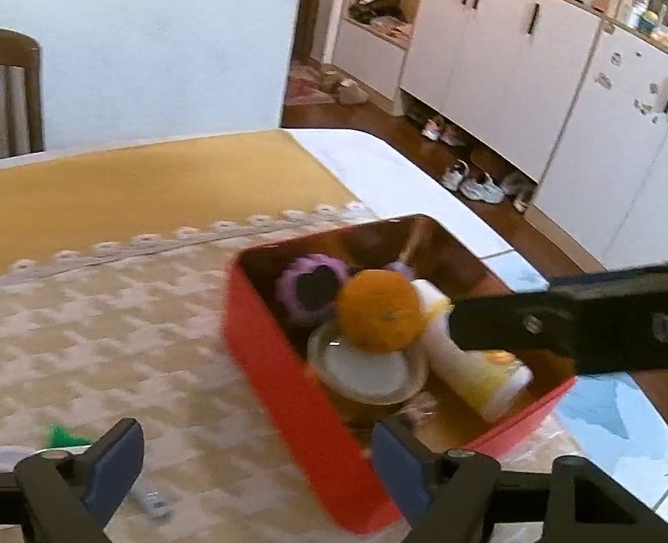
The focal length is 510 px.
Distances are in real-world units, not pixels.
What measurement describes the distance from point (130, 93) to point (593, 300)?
4.059 feet

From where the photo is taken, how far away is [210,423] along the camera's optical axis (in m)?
0.294

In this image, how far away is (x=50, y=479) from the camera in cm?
7.8

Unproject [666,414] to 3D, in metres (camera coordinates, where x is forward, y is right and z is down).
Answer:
(1.472, 1.192, 0.465)

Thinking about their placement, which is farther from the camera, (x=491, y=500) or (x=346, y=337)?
(x=346, y=337)

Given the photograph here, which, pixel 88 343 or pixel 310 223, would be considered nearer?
pixel 88 343

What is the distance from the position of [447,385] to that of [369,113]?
101.74 inches

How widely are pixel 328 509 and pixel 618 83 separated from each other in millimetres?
1959

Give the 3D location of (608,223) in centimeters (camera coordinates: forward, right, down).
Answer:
(183.7, 110.7, -20.6)

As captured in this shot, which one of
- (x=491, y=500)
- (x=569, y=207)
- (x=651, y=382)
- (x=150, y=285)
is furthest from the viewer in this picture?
(x=569, y=207)

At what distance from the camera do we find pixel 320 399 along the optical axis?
249 millimetres

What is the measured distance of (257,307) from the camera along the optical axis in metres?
0.289

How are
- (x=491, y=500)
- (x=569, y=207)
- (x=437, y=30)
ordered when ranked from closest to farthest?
(x=491, y=500), (x=569, y=207), (x=437, y=30)

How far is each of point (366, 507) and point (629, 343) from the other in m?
0.171

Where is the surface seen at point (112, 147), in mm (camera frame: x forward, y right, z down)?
(509, -237, -138)

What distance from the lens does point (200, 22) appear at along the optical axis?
1.117 m

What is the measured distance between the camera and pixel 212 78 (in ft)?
4.051

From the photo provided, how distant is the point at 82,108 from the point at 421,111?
6.543 feet

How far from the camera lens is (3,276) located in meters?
0.337

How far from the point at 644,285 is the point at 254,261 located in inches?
10.12

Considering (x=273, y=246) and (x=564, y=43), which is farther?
(x=564, y=43)

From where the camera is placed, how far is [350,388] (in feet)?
0.997

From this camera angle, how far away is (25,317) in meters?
0.316
